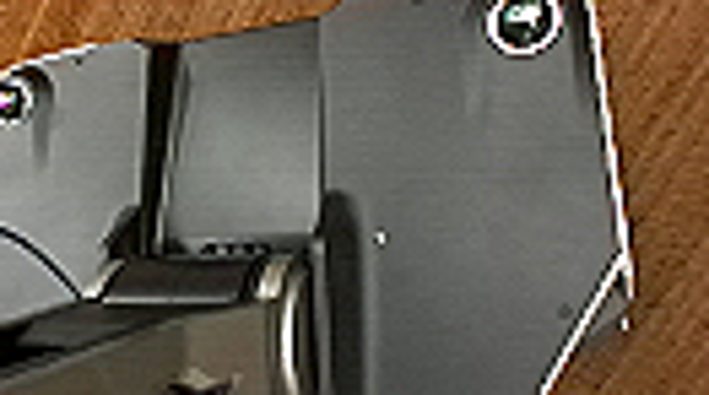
Could you work out the distance between the surface at x=662, y=186 and the surface at x=592, y=127?
=> Approx. 28.2 cm.
Report the depth value at the surface at x=332, y=116.
=> Approx. 43.2 cm.
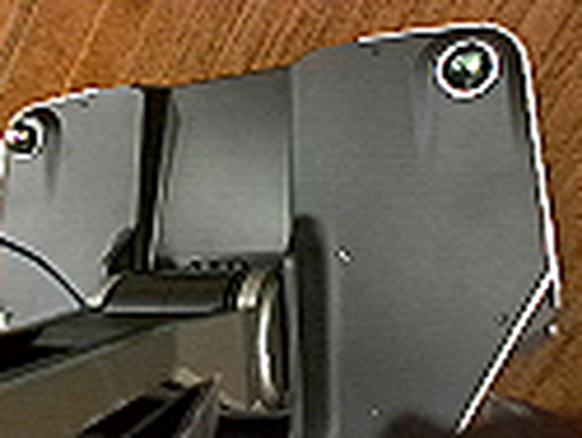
Could you work out the distance between the surface at x=467, y=235 and the surface at x=155, y=67?
=> Approx. 66.4 cm.
Report the depth value at the surface at x=44, y=384.
=> Approx. 16.5 cm.
